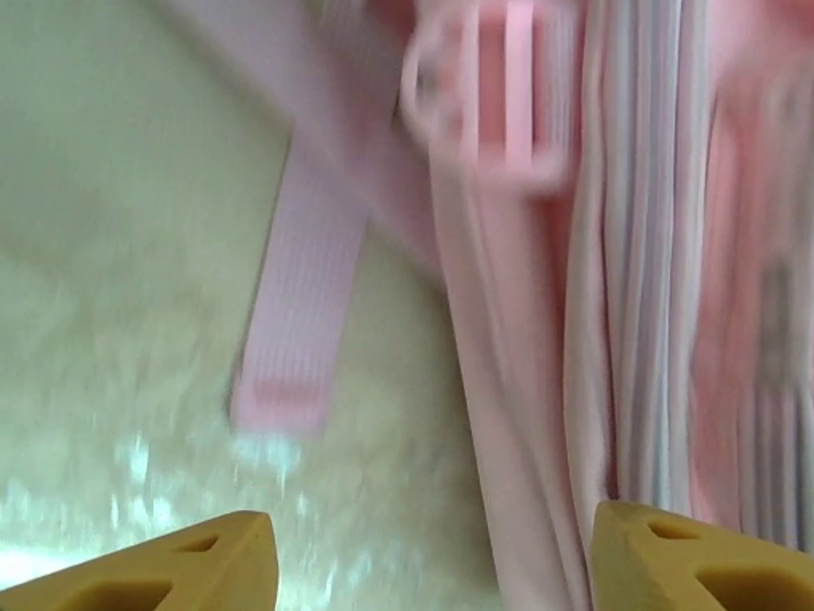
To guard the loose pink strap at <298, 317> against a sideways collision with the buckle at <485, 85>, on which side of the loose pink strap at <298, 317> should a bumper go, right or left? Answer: right
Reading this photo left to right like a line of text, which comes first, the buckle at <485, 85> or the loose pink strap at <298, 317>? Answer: the loose pink strap
